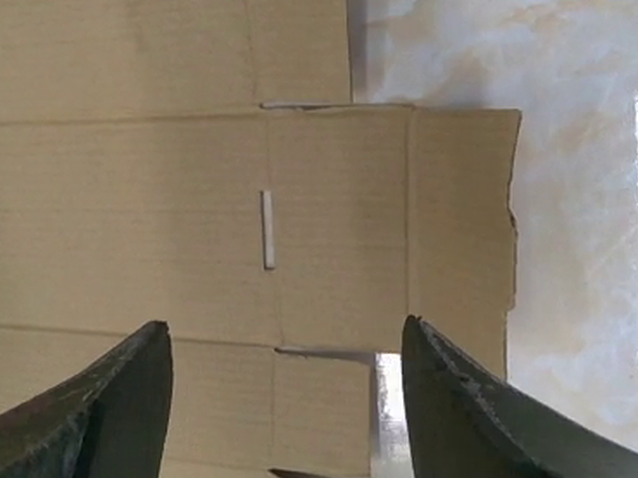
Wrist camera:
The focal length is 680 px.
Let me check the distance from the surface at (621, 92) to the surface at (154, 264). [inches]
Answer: I get 7.1in.
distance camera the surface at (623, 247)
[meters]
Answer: About 0.222m from the camera.
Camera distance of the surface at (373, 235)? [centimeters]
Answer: About 24.2cm.
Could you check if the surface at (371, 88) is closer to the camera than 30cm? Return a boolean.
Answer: true
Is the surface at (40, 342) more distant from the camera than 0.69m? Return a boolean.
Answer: false
